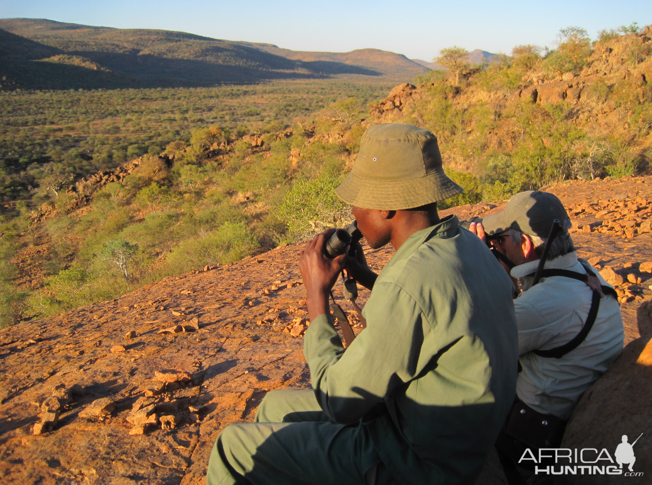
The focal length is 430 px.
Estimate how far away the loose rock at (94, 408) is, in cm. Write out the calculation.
Endpoints: (79, 416), (114, 402)
Actual size ≈ 21.0 cm
Size in pixels = √((114 - 79)² + (416 - 402)²) = 38 px
Distance from the camera = focal length × actual size / size in pixels = 430 × 21.0 / 38 = 237.6 cm
